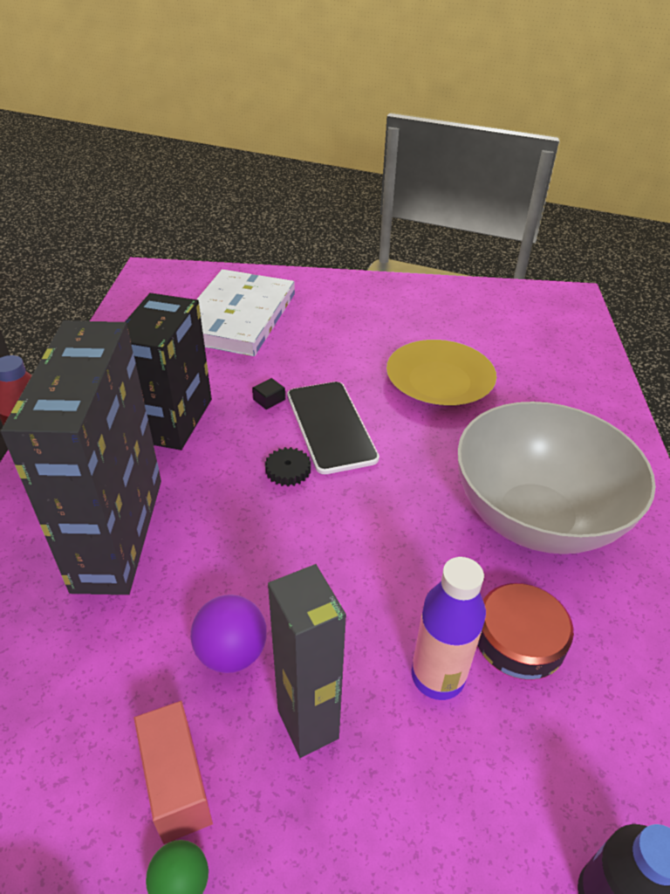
From where the camera sits, does pixel x=536, y=471 lie nearer than the can located at x=525, y=631?
No.

Which is nearer in depth, pixel x=26, y=274 or the gear located at x=288, y=466? Answer in a sentence.
The nearer to the camera, of pixel x=26, y=274 and the gear located at x=288, y=466, is the gear located at x=288, y=466.

For this image, determine the depth of the block located at x=269, y=393. Answer in a sentence.
The distance from the camera to the block located at x=269, y=393 comes out to 86.4 cm.

Length of the straight line joining the can located at x=525, y=631 and the block located at x=269, y=393? Answer in a sentence.
As the crow flies, the can located at x=525, y=631 to the block located at x=269, y=393 is 43.3 cm.

how about pixel x=529, y=491, is it farther than 200 cm from the camera
No.

what is distance of pixel x=242, y=258 to the camera
Answer in a sentence.
Seen from the camera, pixel x=242, y=258 lies at a depth of 287.7 cm.

